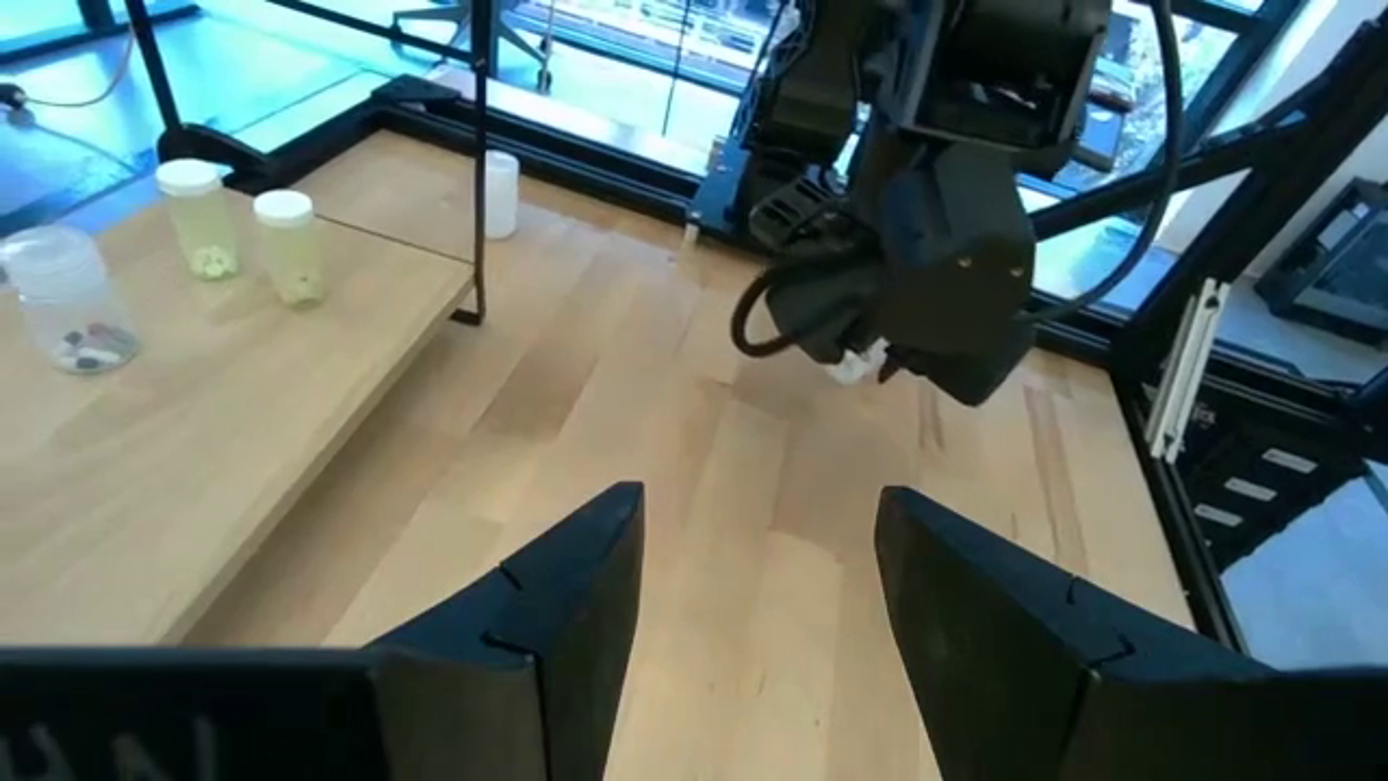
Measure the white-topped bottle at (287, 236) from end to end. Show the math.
Actual span: about 6.4 cm
Opposite edges: (283, 192), (295, 307)
Span in the image = sqrt((295 - 283)^2 + (307 - 192)^2) = 116 px
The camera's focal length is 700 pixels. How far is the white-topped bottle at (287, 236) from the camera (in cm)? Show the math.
Depth = focal length * actual span / span in the image = 700 * 6.4 / 116 = 38.6 cm
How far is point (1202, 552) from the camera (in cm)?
49.5
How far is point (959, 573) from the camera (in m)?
0.078
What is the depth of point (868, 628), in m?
0.387
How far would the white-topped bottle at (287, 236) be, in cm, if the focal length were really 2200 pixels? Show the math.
Depth = focal length * actual span / span in the image = 2200 * 6.4 / 116 = 121.4 cm
